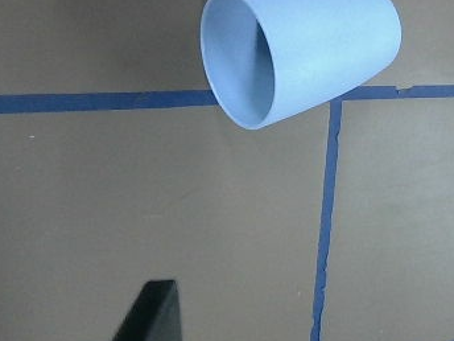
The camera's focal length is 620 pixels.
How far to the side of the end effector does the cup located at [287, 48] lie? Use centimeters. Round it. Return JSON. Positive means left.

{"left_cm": 3}

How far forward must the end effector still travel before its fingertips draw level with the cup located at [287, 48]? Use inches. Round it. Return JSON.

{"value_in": 7}

